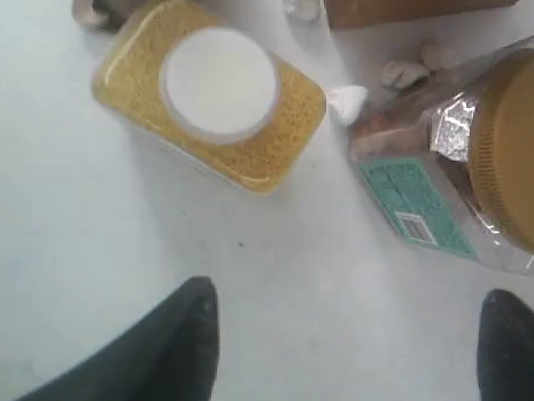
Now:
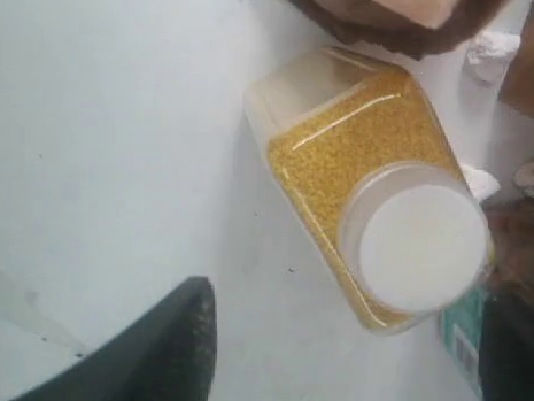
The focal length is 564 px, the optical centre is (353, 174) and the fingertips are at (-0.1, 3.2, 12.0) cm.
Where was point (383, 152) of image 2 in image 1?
[175, 46]
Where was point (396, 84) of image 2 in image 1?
out of view
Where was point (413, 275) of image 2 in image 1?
[223, 103]
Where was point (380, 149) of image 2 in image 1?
[173, 46]
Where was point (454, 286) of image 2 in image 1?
[259, 100]
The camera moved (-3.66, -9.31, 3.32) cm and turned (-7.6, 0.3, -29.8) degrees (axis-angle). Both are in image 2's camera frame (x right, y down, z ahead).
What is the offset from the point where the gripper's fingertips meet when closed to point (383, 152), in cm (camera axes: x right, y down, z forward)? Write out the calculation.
In image 1: (175, 46)
Lens distortion: small
Corrected for the turn = (175, 46) rotated by (7.6, -0.3, 29.8) degrees = (274, -110)
Shift in y = -110 - 152 = -262 px
Pixels from centre = -110 - 174 = -284 px
Depth = (focal length * move down - pixels from centre * move ahead) / shift = (564 * (-9.31) - (-284) * 3.32) / (-262) = (-5250.84 - (-942.88)) / (-262) = -4307.96 / (-262) = 16.4 cm
Right of the camera = (x - centre x) * depth / focal length = (383 - 353) * 16.4 / 564 = 0.9 cm
Down from the camera = (y - centre y) * depth / focal length = (152 - 174) * 16.4 / 564 = -0.6 cm
From the fingertips = (right, down, depth) - fingertips = (0.9, -0.6, 16.4) - (-0.1, 3.2, 12.0) = (1.0, -3.8, 4.4) cm
Would the fingertips close on that exact spot? no
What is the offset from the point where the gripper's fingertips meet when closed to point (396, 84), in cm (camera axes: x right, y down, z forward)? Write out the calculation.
In image 1: out of view, so can't triangulate
Depth by eye ≈ 16.8 cm
Right of the camera = (x - centre x) * depth / focal length = (396 - 353) * 16.8 / 564 = 1.3 cm
Down from the camera = (y - centre y) * depth / focal length = (84 - 174) * 16.8 / 564 = -2.7 cm
From the fingertips = (right, down, depth) - fingertips = (1.3, -2.7, 16.8) - (-0.1, 3.2, 12.0) = (1.4, -5.9, 4.8) cm
Would the fingertips close on that exact spot? no
